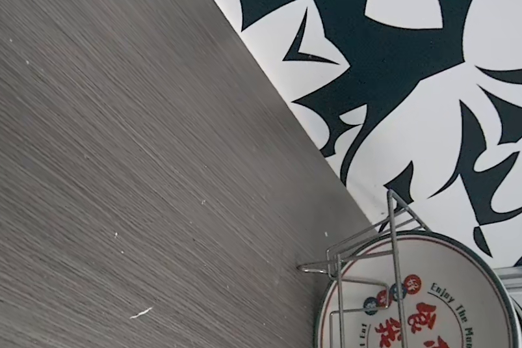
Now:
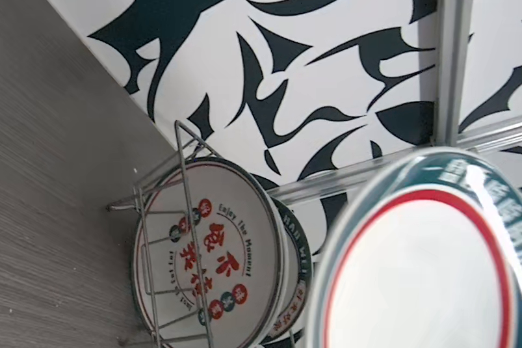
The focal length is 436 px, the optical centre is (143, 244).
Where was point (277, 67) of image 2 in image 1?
[506, 138]
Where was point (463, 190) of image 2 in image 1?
out of view
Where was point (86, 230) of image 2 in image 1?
[277, 288]
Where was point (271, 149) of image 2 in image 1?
[483, 226]
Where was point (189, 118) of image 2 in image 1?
[387, 185]
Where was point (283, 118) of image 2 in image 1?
[505, 193]
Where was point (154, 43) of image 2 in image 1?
[360, 110]
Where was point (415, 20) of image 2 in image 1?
out of view
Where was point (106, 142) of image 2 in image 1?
[302, 203]
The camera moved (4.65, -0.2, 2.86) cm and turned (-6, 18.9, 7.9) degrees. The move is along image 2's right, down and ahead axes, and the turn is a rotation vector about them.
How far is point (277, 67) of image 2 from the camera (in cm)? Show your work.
Same point in image 1: (506, 138)
Lens distortion: small, but non-square pixels can throw off triangulation
Depth ≈ 64.5 cm
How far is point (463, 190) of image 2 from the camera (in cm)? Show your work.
Same point in image 1: out of view, so can't triangulate
Depth ≈ 26.6 cm
